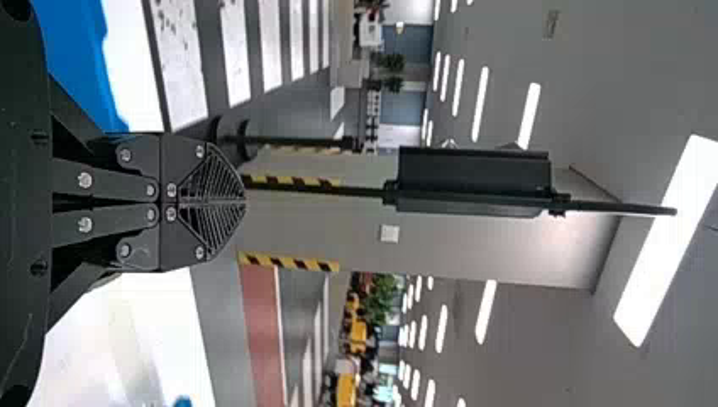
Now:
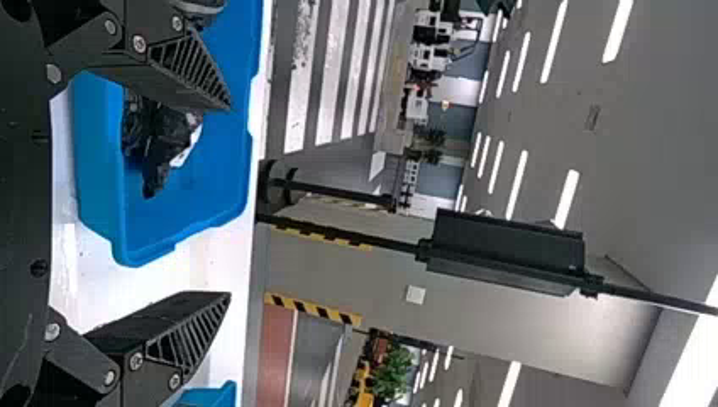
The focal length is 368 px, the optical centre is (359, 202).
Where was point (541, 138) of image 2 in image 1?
[501, 52]
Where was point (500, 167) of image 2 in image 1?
[462, 87]
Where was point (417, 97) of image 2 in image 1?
[369, 22]
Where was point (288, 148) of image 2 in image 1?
[234, 99]
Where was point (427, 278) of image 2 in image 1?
[399, 217]
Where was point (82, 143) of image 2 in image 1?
out of view
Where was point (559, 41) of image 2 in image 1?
out of view
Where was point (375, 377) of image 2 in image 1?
[365, 306]
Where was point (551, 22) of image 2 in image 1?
out of view
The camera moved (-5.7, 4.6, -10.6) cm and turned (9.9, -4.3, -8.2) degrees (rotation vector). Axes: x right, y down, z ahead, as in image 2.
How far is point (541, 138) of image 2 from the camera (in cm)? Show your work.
Same point in image 1: (501, 52)
Lens distortion: small
With the camera's turn undone = (501, 52) rotated by (-9.9, 4.3, 8.2) degrees = (541, 141)
Parallax in y = 141 - 138 = 3 px, too small to triangulate
Estimated depth ≈ 569.1 cm
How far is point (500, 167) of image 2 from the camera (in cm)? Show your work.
Same point in image 1: (462, 87)
Lens distortion: small
With the camera's turn undone = (462, 87) rotated by (-9.9, 4.3, 8.2) degrees = (499, 169)
Parallax in y = 169 - 167 = 2 px, too small to triangulate
Estimated depth ≈ 790.6 cm
